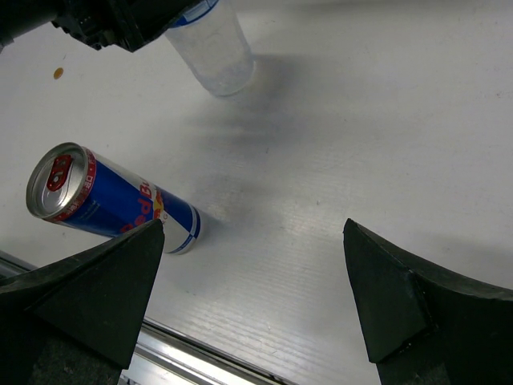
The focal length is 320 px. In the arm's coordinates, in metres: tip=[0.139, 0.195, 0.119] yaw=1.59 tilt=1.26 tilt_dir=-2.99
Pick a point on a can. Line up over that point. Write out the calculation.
Can: at (78, 190)
Where the gripper would land: (313, 262)
Offset right in the picture ≈ -0.110 m
Offset up in the picture ≈ 0.031 m
Picture right, in the arm's axes = (cos(yaw), sin(yaw)) = (cos(1.59), sin(1.59)) = (-0.019, 1.000)
Picture up, in the arm's axes = (-sin(yaw), cos(yaw)) = (-1.000, -0.019)
Move = offset right × picture right + offset up × picture up = -0.110 × (-0.019, 1.000) + 0.031 × (-1.000, -0.019) = (-0.029, -0.111) m
Target = tip + move = (0.139, 0.195) + (-0.029, -0.111) = (0.110, 0.084) m
Length of the move = √((-0.029)² + (-0.111)²) = 0.115 m
Lined up already (within 0.02 m)? 0.115 ≥ 0.02, so no
